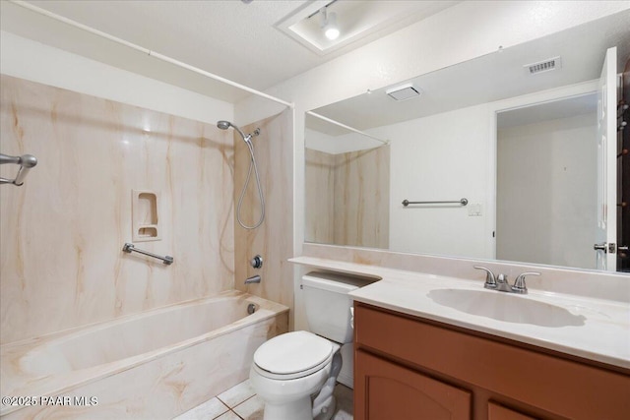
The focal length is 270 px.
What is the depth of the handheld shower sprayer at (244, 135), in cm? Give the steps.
Edge pixels: (216, 125), (259, 134)
Actual span ~ 36.3 cm
Apparent span = sqrt((259 - 216)**2 + (134 - 125)**2) = 44 px
Depth = focal length * actual span / apparent span = 270 * 36.3 / 44 = 222.8 cm
